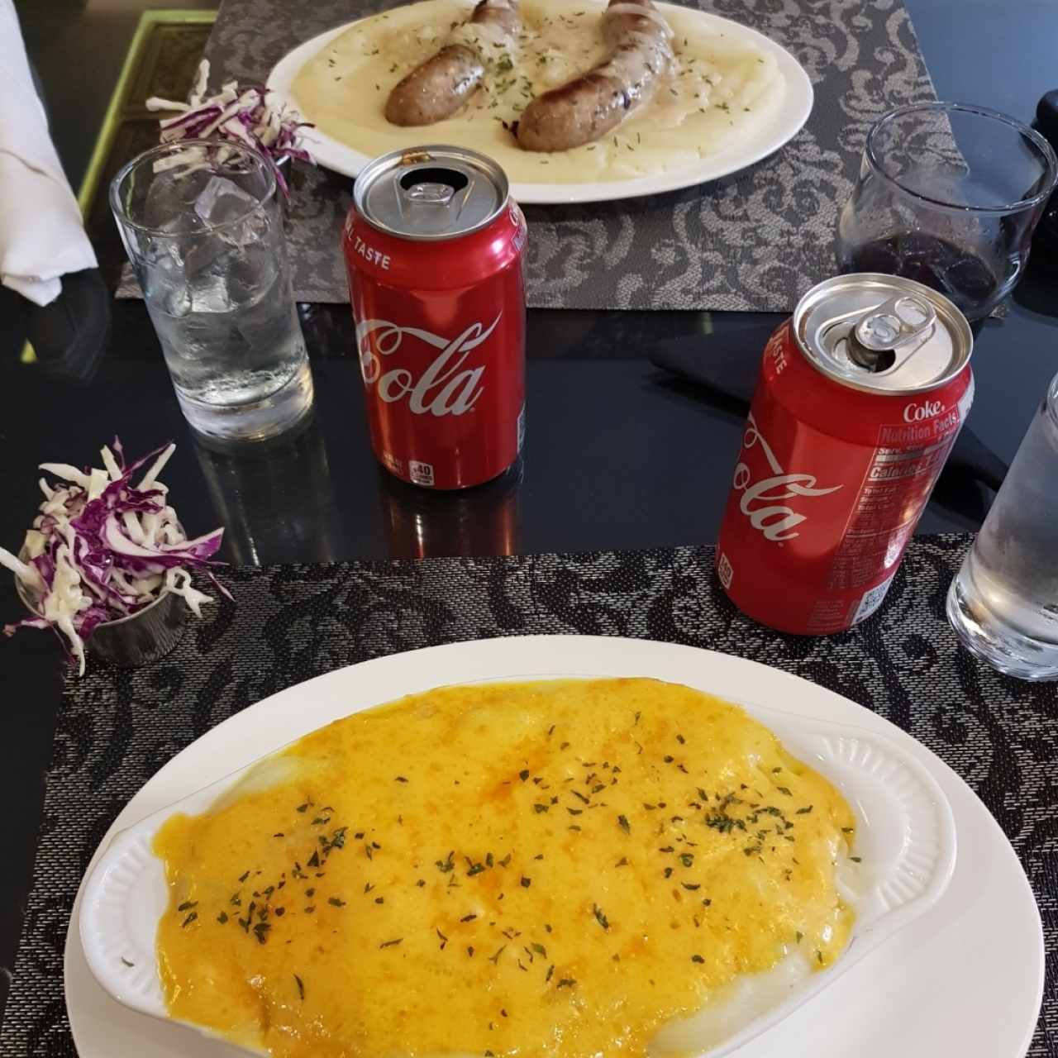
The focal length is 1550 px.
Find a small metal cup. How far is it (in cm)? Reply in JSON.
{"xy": [131, 630], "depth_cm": 54.5}
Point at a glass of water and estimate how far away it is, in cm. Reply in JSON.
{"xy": [216, 284], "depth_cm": 59.8}
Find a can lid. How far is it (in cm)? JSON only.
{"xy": [883, 333], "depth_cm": 49.8}
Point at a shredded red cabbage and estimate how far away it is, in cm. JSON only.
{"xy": [236, 121], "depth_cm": 68.1}
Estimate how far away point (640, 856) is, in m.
0.457
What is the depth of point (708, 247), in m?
0.701
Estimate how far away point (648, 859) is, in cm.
45.7
